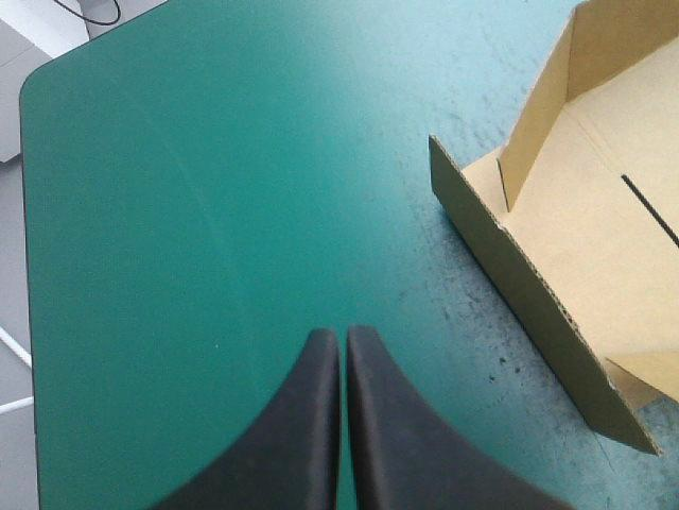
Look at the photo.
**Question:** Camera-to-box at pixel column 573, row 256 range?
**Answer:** 0.347 m

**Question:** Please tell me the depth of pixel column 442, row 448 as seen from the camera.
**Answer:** 0.071 m

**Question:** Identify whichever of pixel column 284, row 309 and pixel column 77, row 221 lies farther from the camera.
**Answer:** Pixel column 77, row 221

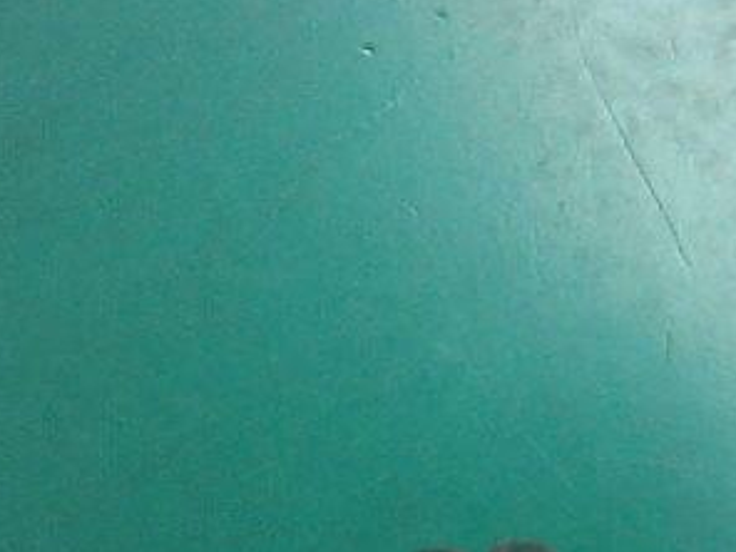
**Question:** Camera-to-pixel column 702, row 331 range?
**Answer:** 0.242 m

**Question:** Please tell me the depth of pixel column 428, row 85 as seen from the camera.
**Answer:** 0.260 m

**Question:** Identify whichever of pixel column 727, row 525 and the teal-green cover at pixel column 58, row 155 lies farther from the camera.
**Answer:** The teal-green cover at pixel column 58, row 155

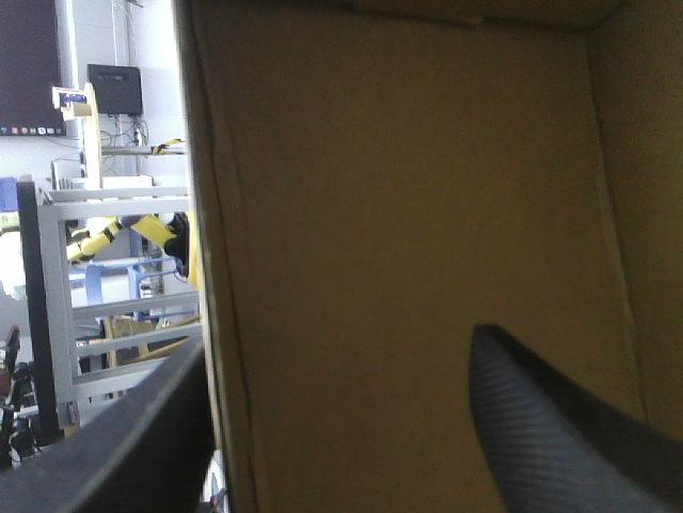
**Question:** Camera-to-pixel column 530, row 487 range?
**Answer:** 0.088 m

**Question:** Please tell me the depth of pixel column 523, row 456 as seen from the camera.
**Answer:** 0.091 m

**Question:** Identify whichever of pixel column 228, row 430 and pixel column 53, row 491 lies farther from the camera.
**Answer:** Pixel column 228, row 430

